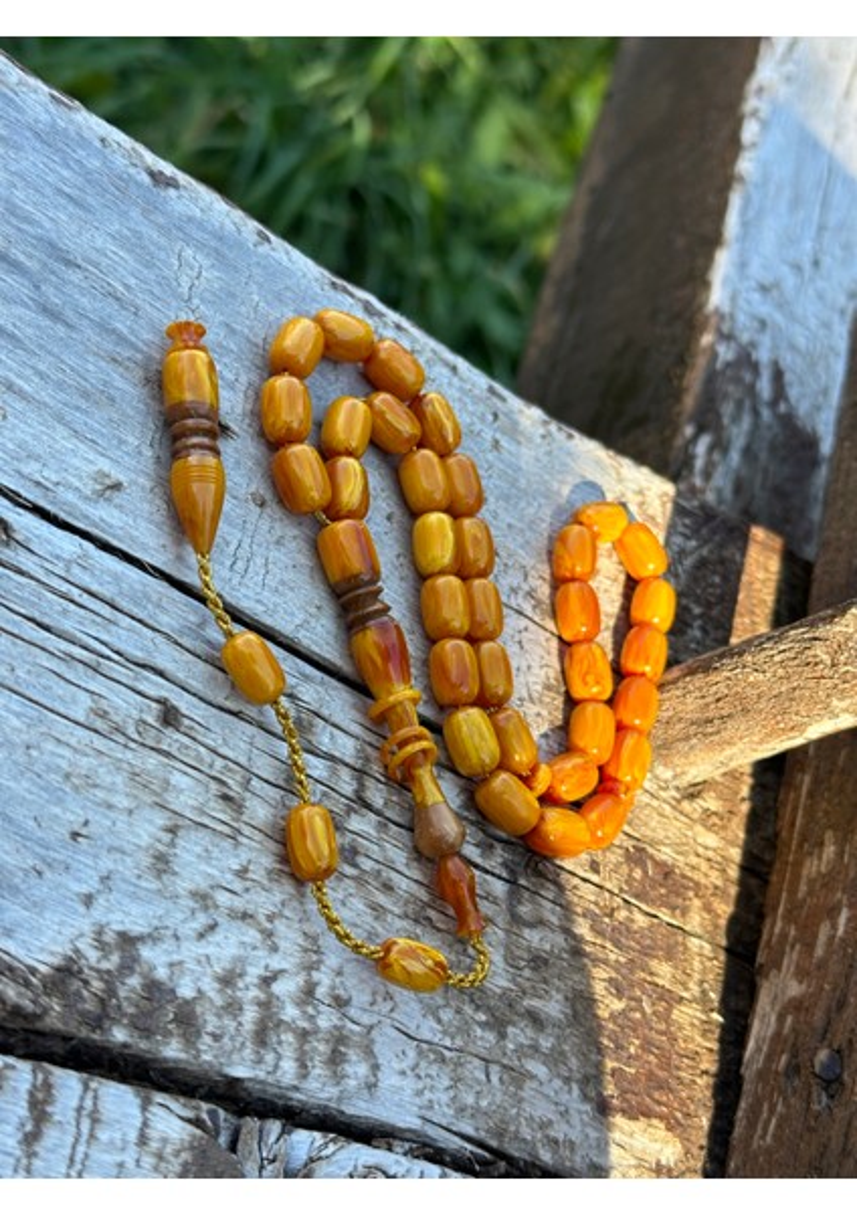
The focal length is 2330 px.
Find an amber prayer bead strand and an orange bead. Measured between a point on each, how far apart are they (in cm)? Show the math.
Amber prayer bead strand: at (259, 660), depth ≈ 40.7 cm
Orange bead: at (253, 668), depth ≈ 40.6 cm
Difference in the image plane ≈ 0.2 cm
Depth difference = 40.7 − 40.6 = 0.1 cm
Total distance = √(difference in the image plane² + depth difference²) = √(0.2² + 0.1²) = 0.2 cm
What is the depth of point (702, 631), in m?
0.493
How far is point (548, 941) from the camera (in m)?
0.433
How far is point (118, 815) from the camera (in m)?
0.389
